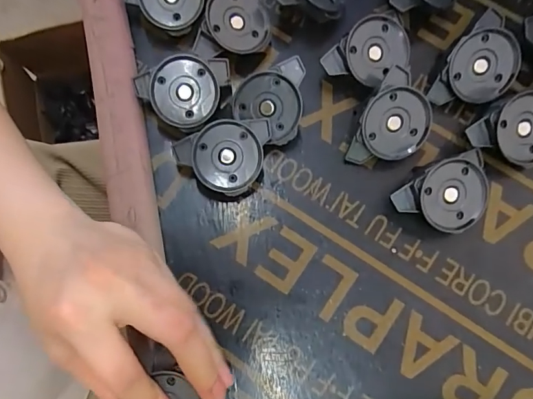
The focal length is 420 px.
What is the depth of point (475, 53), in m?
0.257
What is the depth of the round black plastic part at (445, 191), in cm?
25.3
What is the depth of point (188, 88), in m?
0.261
